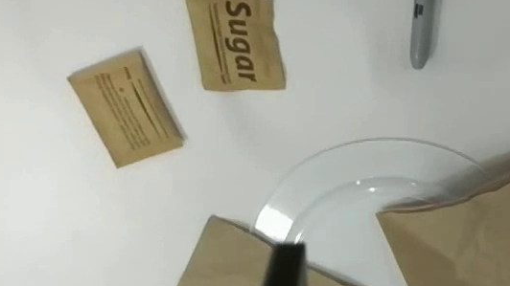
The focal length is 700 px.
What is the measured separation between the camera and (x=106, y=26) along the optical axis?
0.416 metres

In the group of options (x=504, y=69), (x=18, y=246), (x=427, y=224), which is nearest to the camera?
(x=504, y=69)

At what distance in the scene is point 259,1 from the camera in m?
0.392

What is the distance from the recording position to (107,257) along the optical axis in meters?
0.491

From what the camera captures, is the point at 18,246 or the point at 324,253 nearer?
the point at 324,253

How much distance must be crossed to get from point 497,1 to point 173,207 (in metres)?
0.236

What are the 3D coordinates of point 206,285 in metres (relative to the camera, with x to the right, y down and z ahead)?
(-0.032, 0.098, 0.483)

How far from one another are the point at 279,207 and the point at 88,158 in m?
0.122

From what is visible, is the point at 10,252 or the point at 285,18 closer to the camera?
the point at 285,18

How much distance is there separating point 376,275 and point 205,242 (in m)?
0.115

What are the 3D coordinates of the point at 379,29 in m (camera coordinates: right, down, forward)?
(0.069, -0.064, 0.391)

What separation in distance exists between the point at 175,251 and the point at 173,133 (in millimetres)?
90

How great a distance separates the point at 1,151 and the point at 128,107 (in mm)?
93

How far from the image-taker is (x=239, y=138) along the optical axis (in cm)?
43.4

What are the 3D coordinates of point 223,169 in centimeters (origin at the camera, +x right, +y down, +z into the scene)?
(-1.8, 1.7, 44.6)

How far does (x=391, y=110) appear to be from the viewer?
1.346ft

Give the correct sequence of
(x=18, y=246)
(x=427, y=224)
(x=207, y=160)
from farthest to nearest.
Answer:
(x=18, y=246) > (x=207, y=160) > (x=427, y=224)

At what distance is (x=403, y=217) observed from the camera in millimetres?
418

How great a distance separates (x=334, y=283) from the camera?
1.507ft

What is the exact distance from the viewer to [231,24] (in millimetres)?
398

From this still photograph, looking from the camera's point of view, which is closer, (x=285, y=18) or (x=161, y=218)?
(x=285, y=18)

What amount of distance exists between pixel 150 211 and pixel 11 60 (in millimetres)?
120

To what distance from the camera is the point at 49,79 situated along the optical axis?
0.438 m
